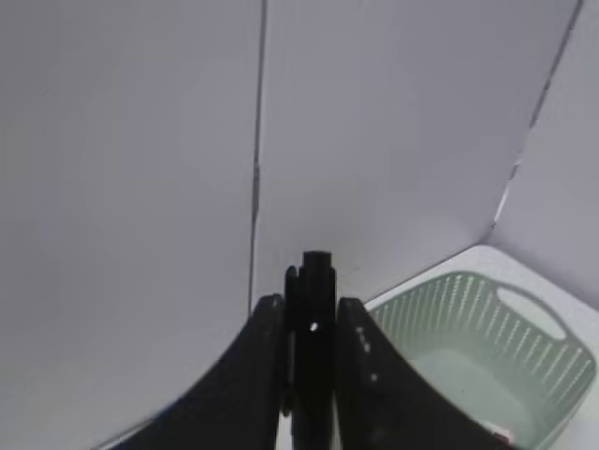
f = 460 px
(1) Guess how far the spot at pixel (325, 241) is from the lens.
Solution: Around 43.6 centimeters
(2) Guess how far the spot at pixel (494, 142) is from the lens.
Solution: Around 53.8 centimeters
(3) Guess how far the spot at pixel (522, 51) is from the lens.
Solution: Around 47.7 centimeters
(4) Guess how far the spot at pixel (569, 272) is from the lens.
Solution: Around 58.1 centimeters
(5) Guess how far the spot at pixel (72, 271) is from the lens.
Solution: Around 29.5 centimeters
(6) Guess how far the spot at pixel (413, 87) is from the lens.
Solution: Around 40.2 centimeters
